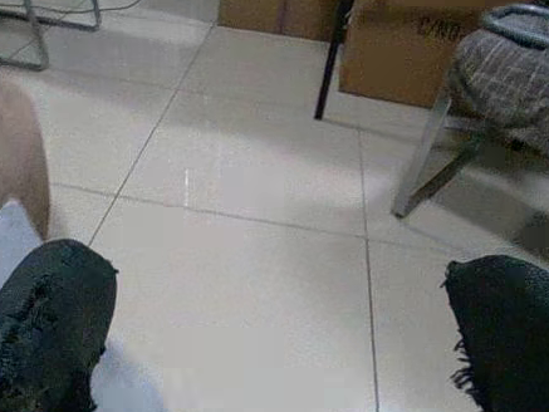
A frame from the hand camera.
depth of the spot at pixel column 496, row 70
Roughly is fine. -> Approx. 87 cm
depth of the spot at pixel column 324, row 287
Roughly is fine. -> Approx. 96 cm
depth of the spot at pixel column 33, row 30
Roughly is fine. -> Approx. 146 cm
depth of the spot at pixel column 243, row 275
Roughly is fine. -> Approx. 96 cm
